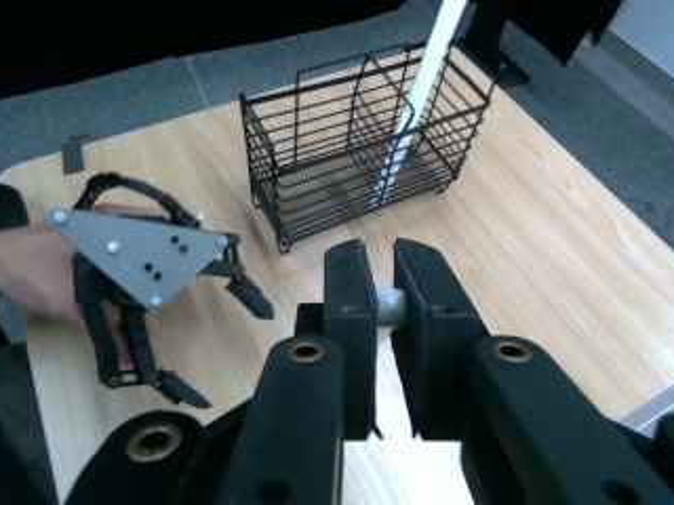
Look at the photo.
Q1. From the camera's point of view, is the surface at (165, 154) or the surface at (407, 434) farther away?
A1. The surface at (165, 154)

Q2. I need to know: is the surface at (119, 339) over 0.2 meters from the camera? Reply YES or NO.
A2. YES

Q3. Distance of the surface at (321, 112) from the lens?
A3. 0.560 meters

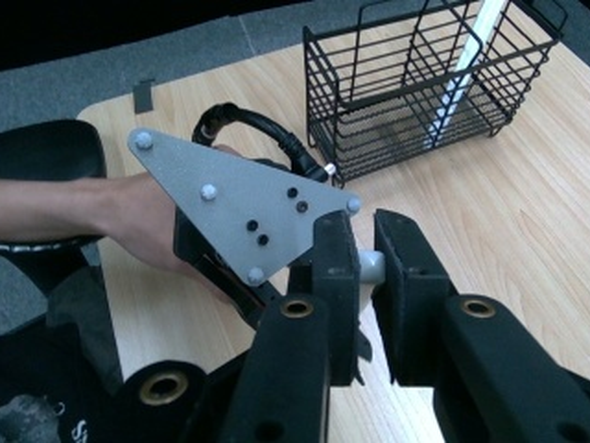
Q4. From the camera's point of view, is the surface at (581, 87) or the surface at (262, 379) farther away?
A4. The surface at (581, 87)

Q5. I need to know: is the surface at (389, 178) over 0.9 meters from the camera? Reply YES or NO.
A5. NO

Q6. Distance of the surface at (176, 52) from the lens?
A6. 1.511 meters

